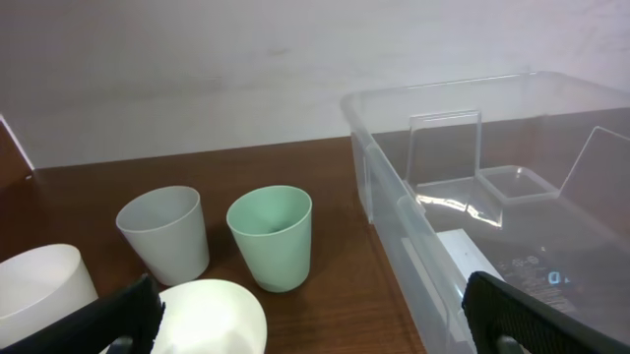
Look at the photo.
Looking at a transparency of this image from its reverse side, is the white bowl at (213,321) to the left or right?
Right
With the camera looking straight north, which compass direction, east or west, leads from the green cup at (270,212) toward the white cup at (143,217)?
West
Putting the green cup at (270,212) and the white cup at (143,217) in a lunchbox without changing their sideways order in the image, on which side does the white cup at (143,217) end up: right or left?
Left
